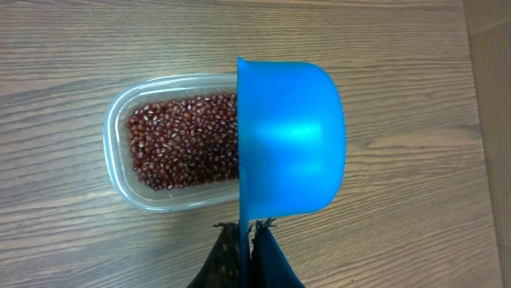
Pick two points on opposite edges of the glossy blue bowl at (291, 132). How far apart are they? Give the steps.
Real span: about 3.8 cm
Edges: (239, 140), (345, 138)
Apparent span = sqrt((345 - 239)^2 + (140 - 138)^2) = 106 px
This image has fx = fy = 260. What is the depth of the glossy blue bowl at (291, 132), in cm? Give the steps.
Depth = focal length * real span / apparent span = 260 * 3.8 / 106 = 9.3 cm
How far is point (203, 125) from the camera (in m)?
0.277
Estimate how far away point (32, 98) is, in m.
0.254
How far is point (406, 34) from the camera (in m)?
0.410
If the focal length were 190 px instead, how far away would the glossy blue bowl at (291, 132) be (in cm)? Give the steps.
Depth = focal length * real span / apparent span = 190 * 3.8 / 106 = 6.8 cm
